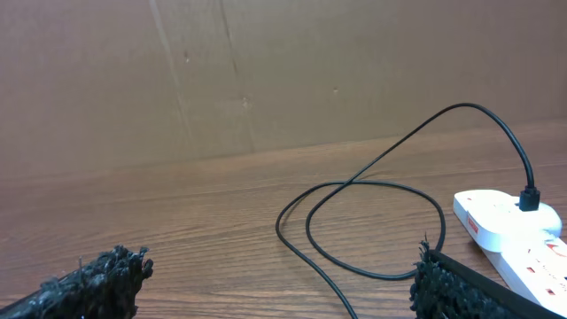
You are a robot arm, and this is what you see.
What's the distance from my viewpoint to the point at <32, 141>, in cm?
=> ~72.7 centimeters.
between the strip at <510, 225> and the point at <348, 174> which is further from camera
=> The point at <348, 174>.
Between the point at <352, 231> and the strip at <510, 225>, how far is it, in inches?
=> ~6.5 inches.
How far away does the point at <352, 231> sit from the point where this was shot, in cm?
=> ~37.2 centimeters.
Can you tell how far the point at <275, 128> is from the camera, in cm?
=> ~63.2 centimeters.
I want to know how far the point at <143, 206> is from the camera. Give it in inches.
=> ~20.9 inches.
